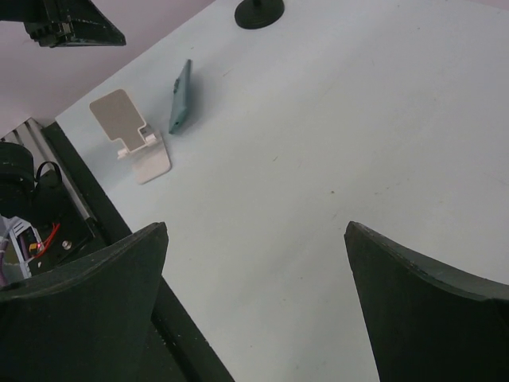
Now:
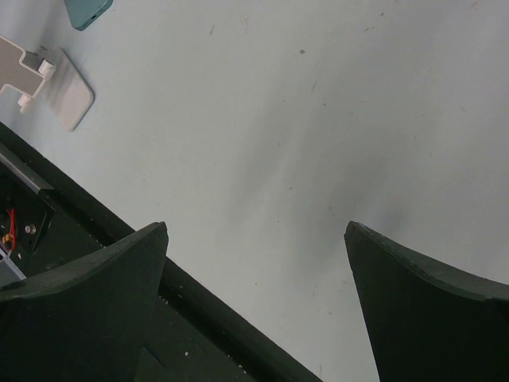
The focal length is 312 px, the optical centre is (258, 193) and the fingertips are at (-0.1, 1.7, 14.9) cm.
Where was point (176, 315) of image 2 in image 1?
[169, 357]
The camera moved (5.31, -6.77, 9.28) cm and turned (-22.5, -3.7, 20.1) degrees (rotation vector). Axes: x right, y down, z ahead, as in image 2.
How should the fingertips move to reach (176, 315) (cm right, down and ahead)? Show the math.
In image 1: (169, 357)
Lens distortion: small
Corrected for the turn = (169, 357) rotated by (22.5, 3.7, -20.1) degrees = (233, 237)
Parallax in y = 237 - 315 = -78 px
Pixels from centre = 237 - 193 = 44 px
Depth = (focal length * move down - pixels from centre * move ahead) / parallax = (312 * (-6.77) - 44 * 9.28) / (-78) = (-2112.24 - 408.32) / (-78) = -2520.56 / (-78) = 32.3 cm
Right of the camera = (x - centre x) * depth / focal length = (176 - 258) * 32.3 / 312 = -8.5 cm
Down from the camera = (y - centre y) * depth / focal length = (315 - 193) * 32.3 / 312 = 12.6 cm
Offset = (right, down, depth) - fingertips = (-8.5, 12.6, 32.3) - (-0.1, 1.7, 14.9) = (-8.4, 10.9, 17.4) cm
Between the fingers? no
